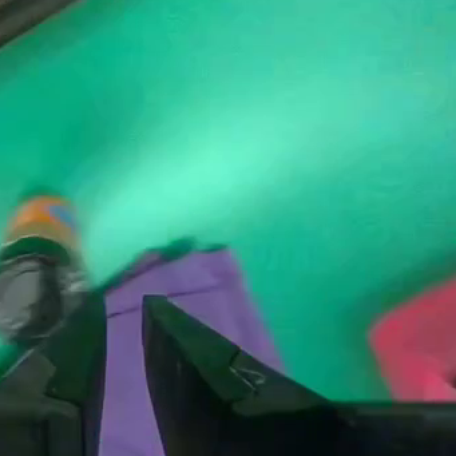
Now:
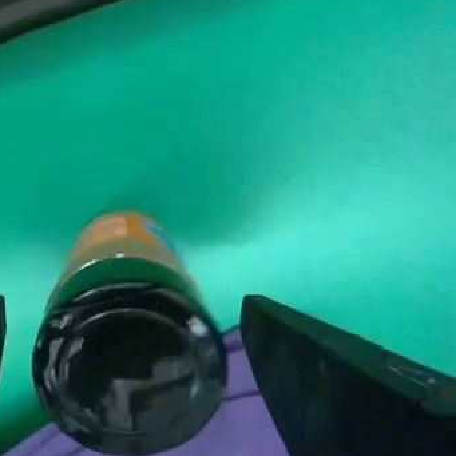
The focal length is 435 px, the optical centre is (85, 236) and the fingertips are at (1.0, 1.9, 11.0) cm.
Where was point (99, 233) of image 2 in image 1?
[20, 219]
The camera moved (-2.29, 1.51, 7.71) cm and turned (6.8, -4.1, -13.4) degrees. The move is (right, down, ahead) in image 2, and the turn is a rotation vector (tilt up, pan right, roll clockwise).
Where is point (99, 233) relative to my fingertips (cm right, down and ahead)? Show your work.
Match in image 1: (20, 219)
Lens distortion: small
Corrected for the turn = (20, 219) rotated by (-6.8, 4.1, 13.4) degrees = (51, 259)
Shift in x = 51 − 99 = -48 px
Pixels from centre = 51 − 85 = -34 px
Depth = (focal length × move right − pixels from centre × move ahead) / shift = (435 × (-2.29) − (-34) × 7.71) / (-48) = (-996.15 − (-262.14)) / (-48) = -734.01 / (-48) = 15.3 cm
Right of the camera = (x − centre x) × depth / focal length = (99 − 85) × 15.3 / 435 = 0.5 cm
Down from the camera = (y − centre y) × depth / focal length = (233 − 236) × 15.3 / 435 = -0.1 cm
From the fingertips = (right, down, depth) − fingertips = (0.5, -0.1, 15.3) − (1.0, 1.9, 11.0) = (-0.5, -2.0, 4.3) cm
Between the fingers? no
